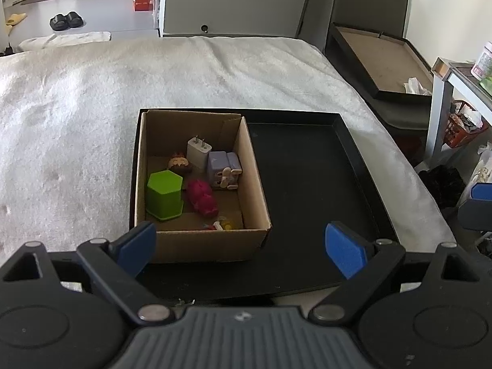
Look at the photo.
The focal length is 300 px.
Is the pink toy skinnier than 0.6 inches?
(a) No
(b) Yes
a
For the pink toy to end up at the framed board near (378, 67), does it shift right or left?
(a) right
(b) left
a
To move the white plug adapter near (199, 153) onto the spot where the black tray near (309, 176) is, which way and how far in camera left/right, up/down and forward/back?
(a) right 7.1 inches, up 1.5 inches, forward 2.8 inches
(b) left 7.1 inches, up 1.5 inches, forward 2.8 inches
(c) right 7.1 inches, down 1.5 inches, forward 2.8 inches
(d) left 7.1 inches, down 1.5 inches, forward 2.8 inches
c
The framed board near (378, 67) is the target. Which way does the green hexagonal block near (164, 194) have to move in the image to reach it, right or left?
(a) right
(b) left
a
